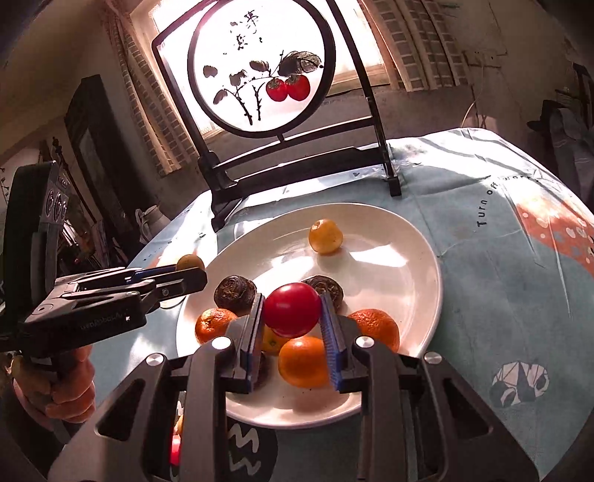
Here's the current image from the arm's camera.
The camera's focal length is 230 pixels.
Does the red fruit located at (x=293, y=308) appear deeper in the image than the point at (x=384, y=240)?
no
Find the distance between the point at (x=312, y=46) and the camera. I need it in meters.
Depth: 0.24 meters.
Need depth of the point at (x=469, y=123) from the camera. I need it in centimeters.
I'd say 64 centimeters.
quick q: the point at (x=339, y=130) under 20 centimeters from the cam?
no
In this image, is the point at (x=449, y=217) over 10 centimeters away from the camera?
yes
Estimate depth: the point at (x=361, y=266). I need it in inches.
It's 9 inches away.
